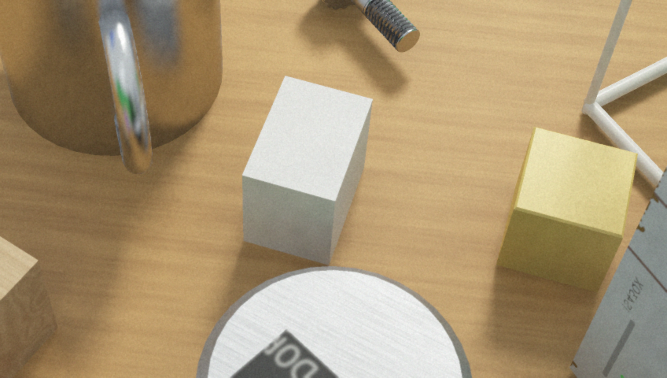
How far off is the block @ column 305, row 169 from whoever took this picture?
39.0cm.
How far off is the mug @ column 77, row 76 from whoever took this picture?
40.2cm.
How far off is the bolt @ column 385, row 20 from whoever took this picture?
46.2cm.
How far off is the surface at column 409, row 27 from whoever took this picture?
45.8cm.
How far off is the surface at column 337, row 179 from whoever took this picture?
38.8cm.
How far off is the surface at column 332, row 123 from whoever took this picture?
40.2cm.
What's the camera depth reading for the surface at column 117, row 361?
About 39.0cm from the camera.
